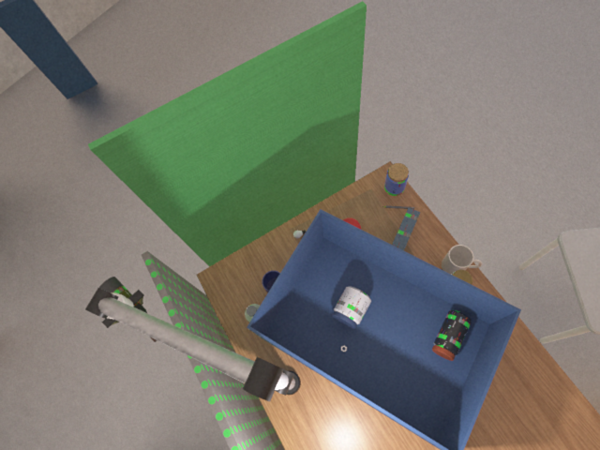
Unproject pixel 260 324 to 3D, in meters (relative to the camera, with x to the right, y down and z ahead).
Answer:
(-0.116, 0.291, 1.200)

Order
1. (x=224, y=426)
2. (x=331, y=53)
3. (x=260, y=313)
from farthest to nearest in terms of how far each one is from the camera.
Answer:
(x=331, y=53), (x=260, y=313), (x=224, y=426)

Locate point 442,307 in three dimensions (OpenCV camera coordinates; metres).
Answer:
(0.450, 0.258, 1.299)

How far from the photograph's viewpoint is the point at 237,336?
1.326m

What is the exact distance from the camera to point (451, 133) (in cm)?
255.7

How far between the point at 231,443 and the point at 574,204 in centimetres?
225.9

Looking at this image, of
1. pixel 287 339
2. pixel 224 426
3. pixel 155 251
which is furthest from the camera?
pixel 155 251

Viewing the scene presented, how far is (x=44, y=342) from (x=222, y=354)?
2.048 meters

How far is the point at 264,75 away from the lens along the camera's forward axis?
45.09 inches

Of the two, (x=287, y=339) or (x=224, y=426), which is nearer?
(x=224, y=426)

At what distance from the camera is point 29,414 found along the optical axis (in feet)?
7.037

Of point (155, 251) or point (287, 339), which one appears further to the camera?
point (155, 251)

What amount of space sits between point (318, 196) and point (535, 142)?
4.805 ft

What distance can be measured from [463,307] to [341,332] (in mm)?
381

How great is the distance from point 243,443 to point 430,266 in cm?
65.9

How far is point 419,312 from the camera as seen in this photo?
4.262 ft

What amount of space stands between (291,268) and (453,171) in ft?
5.312

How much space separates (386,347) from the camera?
126.8cm

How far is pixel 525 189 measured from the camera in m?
2.370

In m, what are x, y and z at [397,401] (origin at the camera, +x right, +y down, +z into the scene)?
(0.284, 0.518, 1.208)

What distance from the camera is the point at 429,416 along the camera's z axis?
46.66 inches

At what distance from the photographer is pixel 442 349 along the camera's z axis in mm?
1190

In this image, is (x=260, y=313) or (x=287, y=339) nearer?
(x=260, y=313)
